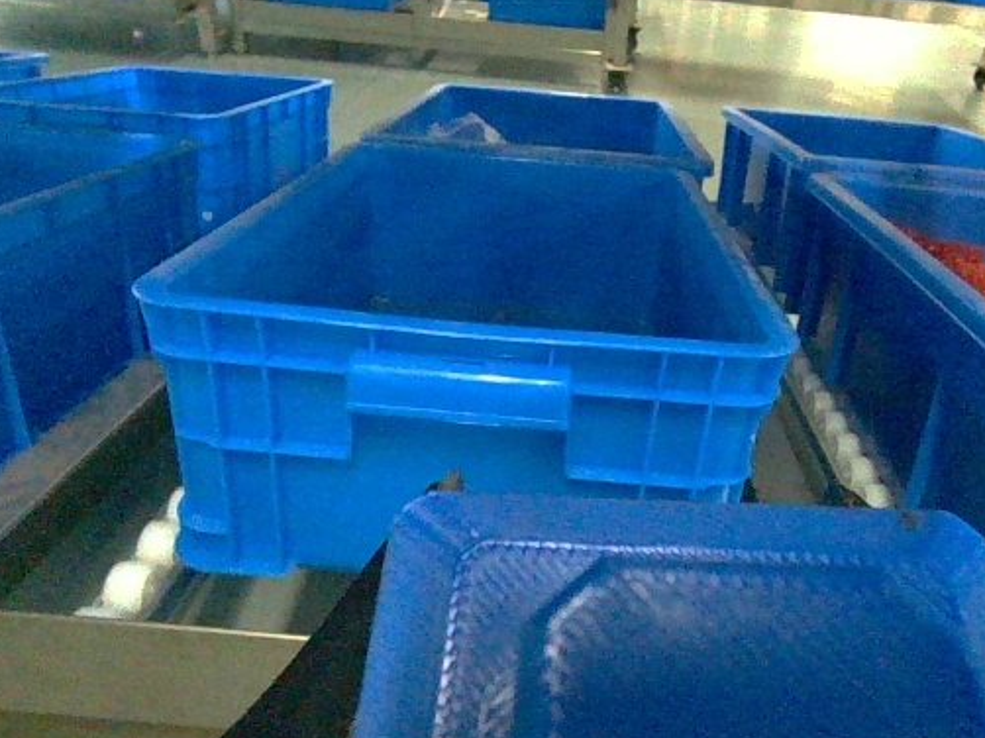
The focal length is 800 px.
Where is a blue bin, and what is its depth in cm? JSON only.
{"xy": [405, 381], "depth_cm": 35.7}
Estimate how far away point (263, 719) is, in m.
0.070
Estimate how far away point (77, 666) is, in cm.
38.3
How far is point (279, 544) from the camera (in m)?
0.412
